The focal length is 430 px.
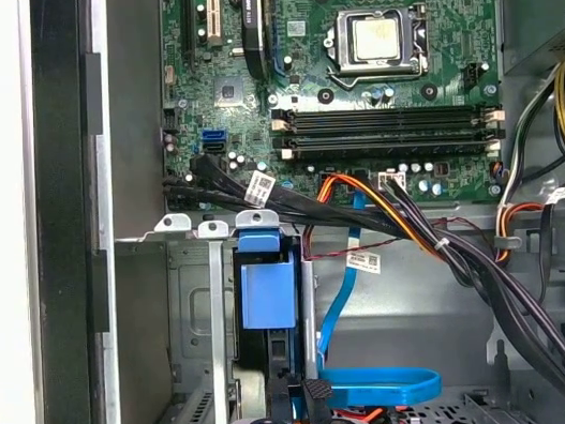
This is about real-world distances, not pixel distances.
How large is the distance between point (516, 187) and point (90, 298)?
0.931 feet

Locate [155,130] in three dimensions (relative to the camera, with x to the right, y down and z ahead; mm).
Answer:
(-87, -56, 291)

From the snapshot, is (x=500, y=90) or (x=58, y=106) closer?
(x=58, y=106)

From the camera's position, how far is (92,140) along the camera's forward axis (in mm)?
163

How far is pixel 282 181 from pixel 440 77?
0.138 meters

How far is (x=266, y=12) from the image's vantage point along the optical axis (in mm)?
252

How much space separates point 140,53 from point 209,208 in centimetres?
11.2

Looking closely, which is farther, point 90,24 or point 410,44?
point 410,44

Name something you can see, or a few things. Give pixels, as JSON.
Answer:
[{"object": "flat blue data cable", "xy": [374, 385]}]

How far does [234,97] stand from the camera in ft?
1.047

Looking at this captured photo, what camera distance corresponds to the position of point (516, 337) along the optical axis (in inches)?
8.09

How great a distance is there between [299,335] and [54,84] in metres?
0.139

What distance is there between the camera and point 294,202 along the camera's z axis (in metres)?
0.245

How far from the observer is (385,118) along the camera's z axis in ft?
1.014

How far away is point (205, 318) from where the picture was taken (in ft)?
1.050

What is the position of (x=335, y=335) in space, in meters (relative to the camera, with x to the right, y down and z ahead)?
(0.041, 0.096, 0.325)

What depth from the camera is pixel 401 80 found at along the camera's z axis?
12.50 inches

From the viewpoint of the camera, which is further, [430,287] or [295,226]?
[430,287]
